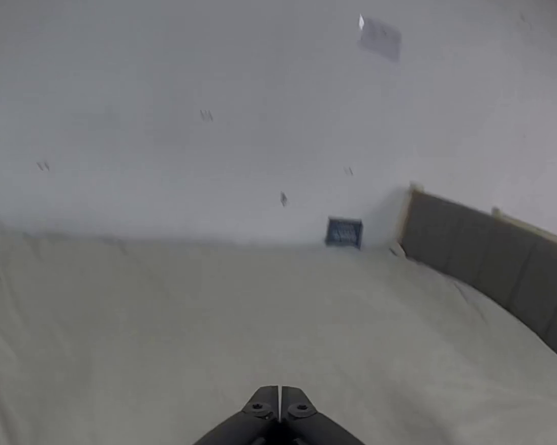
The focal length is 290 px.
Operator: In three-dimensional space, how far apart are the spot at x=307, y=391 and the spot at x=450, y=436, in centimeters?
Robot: 25.8
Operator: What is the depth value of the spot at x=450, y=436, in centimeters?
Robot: 32.3
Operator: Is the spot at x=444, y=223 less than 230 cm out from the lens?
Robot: yes
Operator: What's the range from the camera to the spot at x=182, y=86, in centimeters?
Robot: 96.2
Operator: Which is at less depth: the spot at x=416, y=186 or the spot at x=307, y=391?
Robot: spot at x=307, y=391
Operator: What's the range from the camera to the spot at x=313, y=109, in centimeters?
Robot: 112.0
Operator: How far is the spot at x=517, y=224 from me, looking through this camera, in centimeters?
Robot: 71.7
